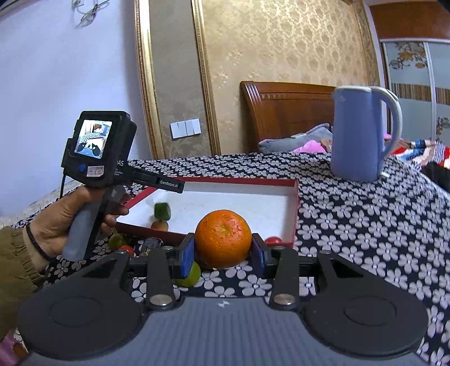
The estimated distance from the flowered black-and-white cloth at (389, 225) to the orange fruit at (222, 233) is 31.0 centimeters.
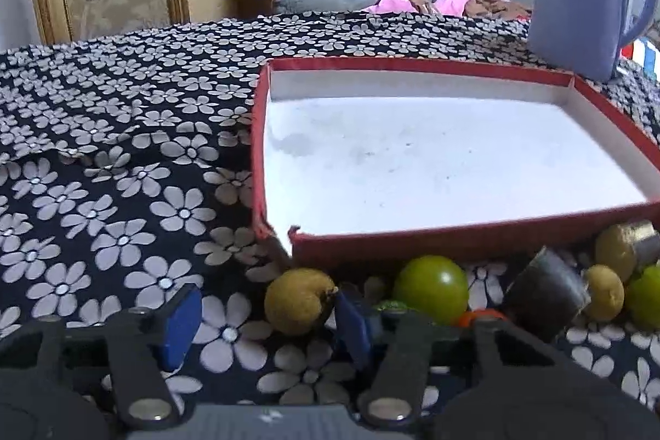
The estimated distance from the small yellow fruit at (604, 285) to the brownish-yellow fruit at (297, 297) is 15.3 centimeters.
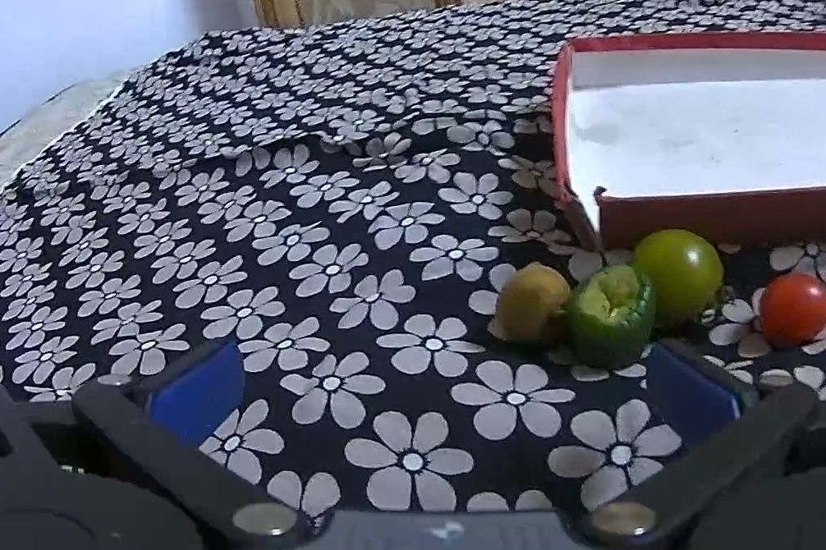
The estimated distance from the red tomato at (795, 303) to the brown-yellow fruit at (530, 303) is 9.4 centimeters.
